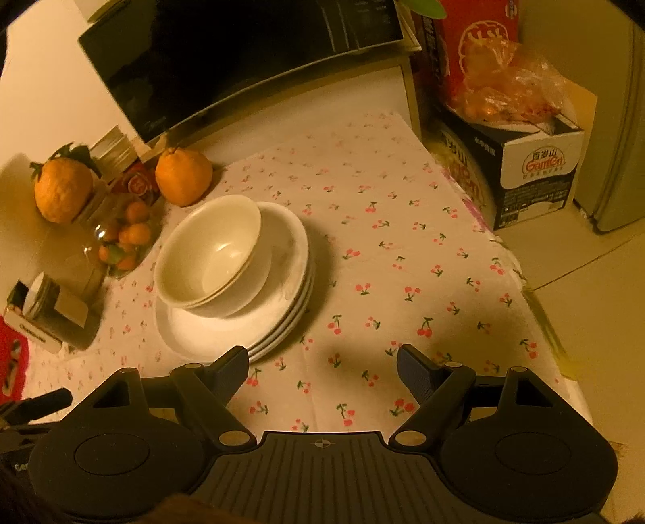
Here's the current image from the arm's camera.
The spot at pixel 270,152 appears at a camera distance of forty-six centimetres.
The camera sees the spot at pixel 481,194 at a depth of fifty-eight centimetres.
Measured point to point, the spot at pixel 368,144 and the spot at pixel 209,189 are twenty-six centimetres apart.
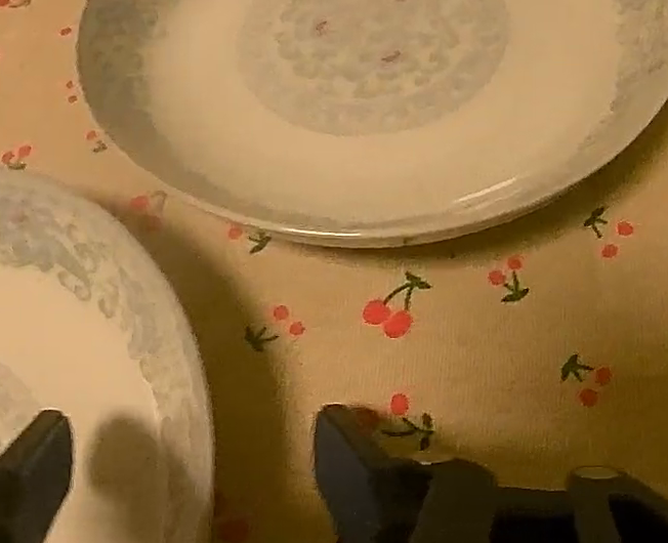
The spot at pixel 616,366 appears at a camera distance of sixteen centimetres.
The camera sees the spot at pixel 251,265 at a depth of nineteen centimetres.
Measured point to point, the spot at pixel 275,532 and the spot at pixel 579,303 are nine centimetres apart.
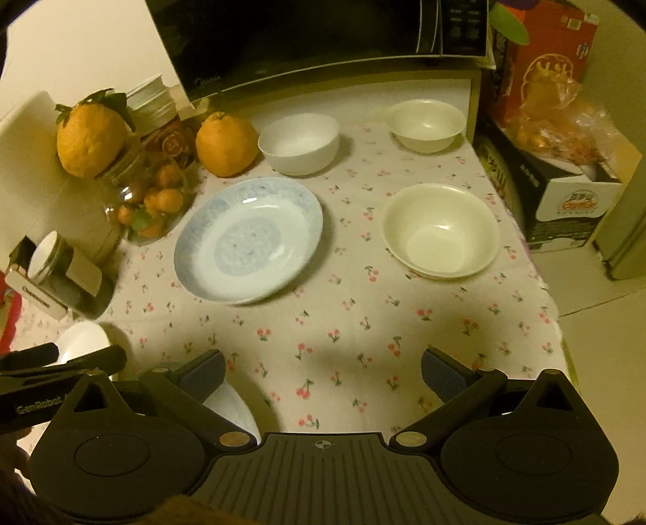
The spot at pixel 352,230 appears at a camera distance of thirty-two centimetres.
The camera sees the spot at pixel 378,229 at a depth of thirty-two centimetres.
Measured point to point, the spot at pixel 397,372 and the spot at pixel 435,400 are four centimetres apart.
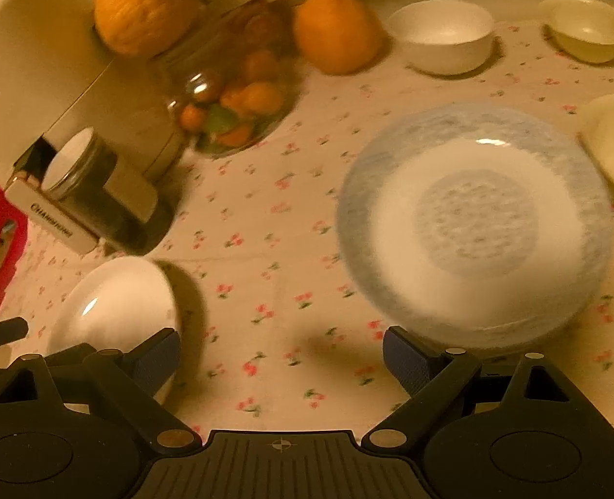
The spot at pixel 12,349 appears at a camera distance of thirty-five centimetres.
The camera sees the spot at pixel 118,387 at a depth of seven centimetres.
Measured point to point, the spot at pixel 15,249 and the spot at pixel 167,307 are fifty-nine centimetres apart.
